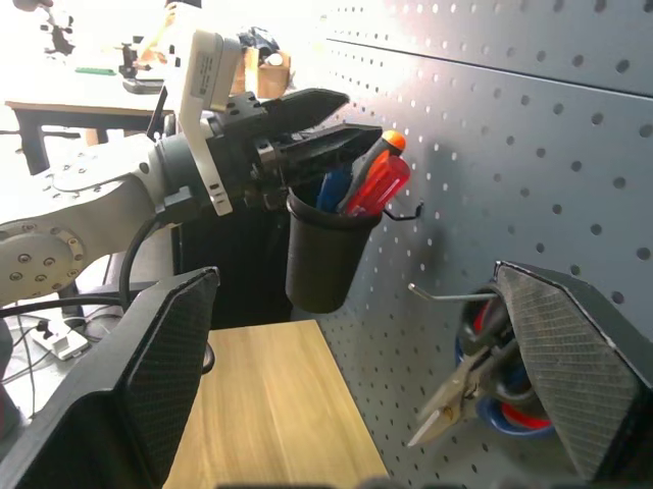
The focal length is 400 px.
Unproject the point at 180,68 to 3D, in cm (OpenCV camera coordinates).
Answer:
(-7.8, -9.8, 22.1)

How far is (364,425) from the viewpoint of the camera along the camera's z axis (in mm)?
465

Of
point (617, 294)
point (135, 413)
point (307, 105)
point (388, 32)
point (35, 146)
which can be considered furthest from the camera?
point (35, 146)

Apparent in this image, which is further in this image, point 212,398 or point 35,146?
point 35,146

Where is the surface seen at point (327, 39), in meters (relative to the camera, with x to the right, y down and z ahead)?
(0.008, -0.287, 0.557)

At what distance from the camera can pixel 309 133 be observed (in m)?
0.286

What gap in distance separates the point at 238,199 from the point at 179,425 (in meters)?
0.211

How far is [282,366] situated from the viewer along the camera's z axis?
546mm

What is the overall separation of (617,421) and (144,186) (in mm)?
264

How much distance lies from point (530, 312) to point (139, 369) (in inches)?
3.18

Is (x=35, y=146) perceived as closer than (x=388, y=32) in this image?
No

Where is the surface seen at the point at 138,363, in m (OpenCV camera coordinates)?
(-0.030, 0.019, 0.065)

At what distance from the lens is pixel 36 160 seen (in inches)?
39.52

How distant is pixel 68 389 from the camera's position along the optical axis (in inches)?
2.37

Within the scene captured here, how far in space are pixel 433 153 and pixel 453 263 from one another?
0.095m

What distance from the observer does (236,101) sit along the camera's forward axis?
26.3 centimetres

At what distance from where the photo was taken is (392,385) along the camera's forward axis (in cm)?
44.5

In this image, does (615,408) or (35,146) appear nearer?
(615,408)

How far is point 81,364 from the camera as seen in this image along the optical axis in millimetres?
65

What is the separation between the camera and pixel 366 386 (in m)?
0.499

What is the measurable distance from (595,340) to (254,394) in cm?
48.2

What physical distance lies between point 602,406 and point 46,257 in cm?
27.9

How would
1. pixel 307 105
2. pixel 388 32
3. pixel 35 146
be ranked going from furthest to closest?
1. pixel 35 146
2. pixel 388 32
3. pixel 307 105
